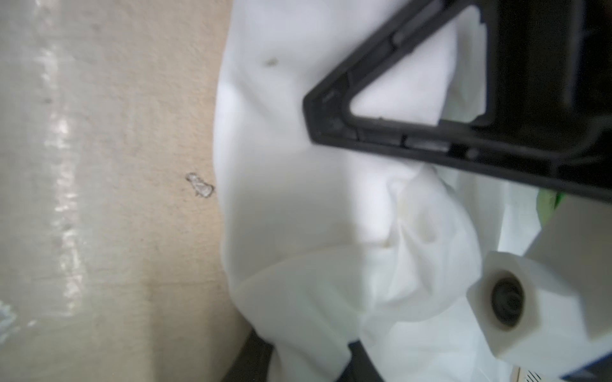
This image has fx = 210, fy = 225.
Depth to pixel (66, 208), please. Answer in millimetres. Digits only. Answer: 68
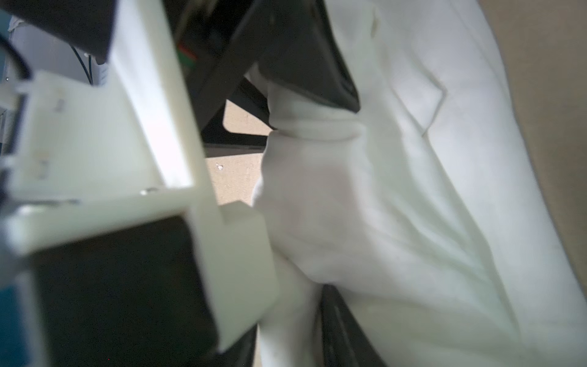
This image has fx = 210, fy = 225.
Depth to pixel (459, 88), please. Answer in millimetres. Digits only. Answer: 114
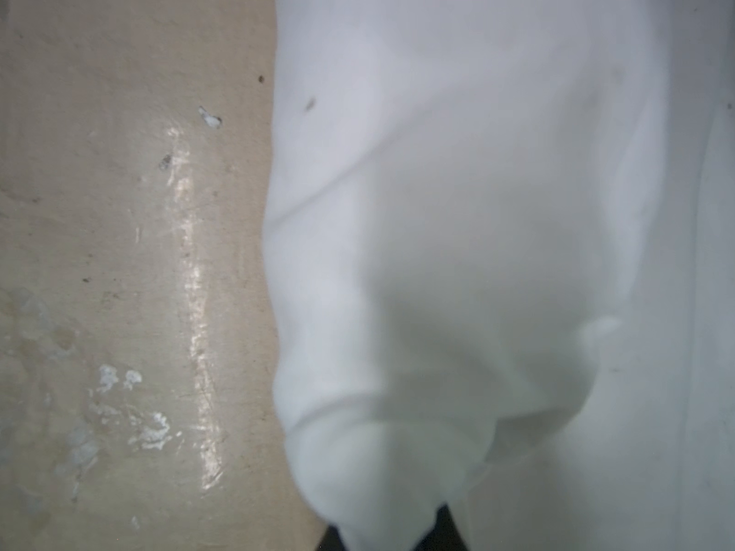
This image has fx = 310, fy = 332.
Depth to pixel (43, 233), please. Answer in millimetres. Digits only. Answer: 124
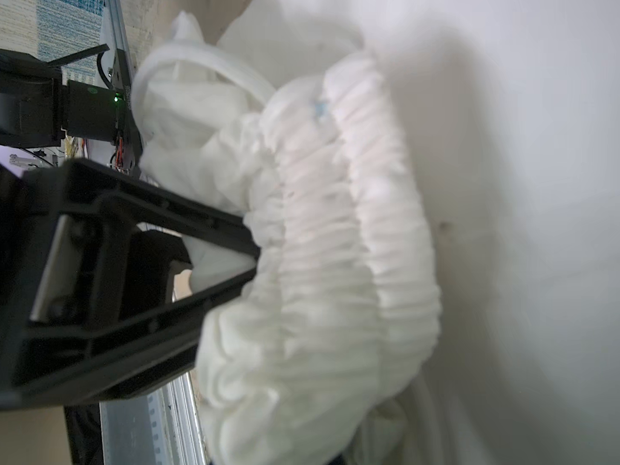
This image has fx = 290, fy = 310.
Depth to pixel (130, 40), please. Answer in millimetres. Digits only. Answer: 356
